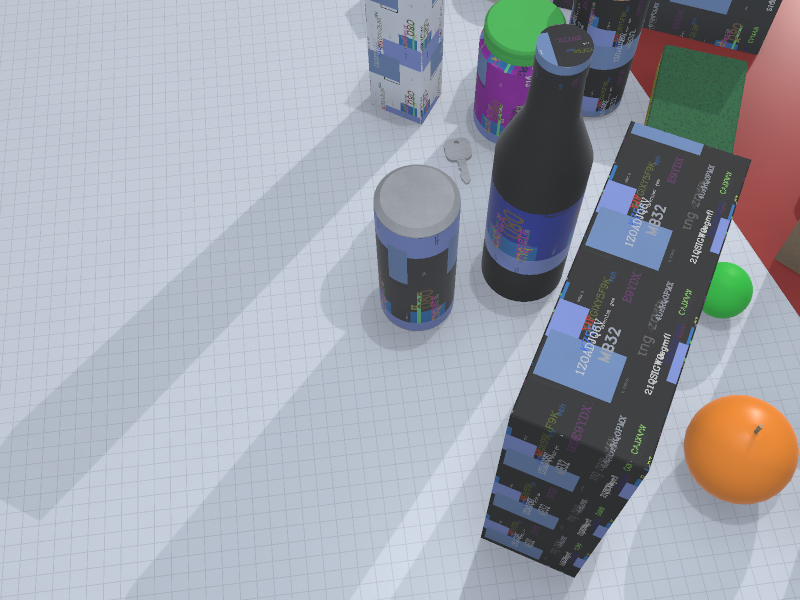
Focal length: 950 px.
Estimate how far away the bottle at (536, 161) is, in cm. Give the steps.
Physical size ≈ 5.8 cm
Endpoints: (494, 156), (590, 168)
Size in the image = sqrt((590 - 494)^2 + (168 - 156)^2) = 97 px
Depth = focal length * physical size / size in the image = 950 * 5.8 / 97 = 56.8 cm
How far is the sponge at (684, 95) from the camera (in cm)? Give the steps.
Physical size ≈ 6.8 cm
Endpoints: (652, 89), (740, 107)
Size in the image = sqrt((740 - 652)^2 + (107 - 89)^2) = 90 px
Depth = focal length * physical size / size in the image = 950 * 6.8 / 90 = 71.8 cm
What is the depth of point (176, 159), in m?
0.750
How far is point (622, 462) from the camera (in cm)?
40.6
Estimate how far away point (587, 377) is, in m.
0.422
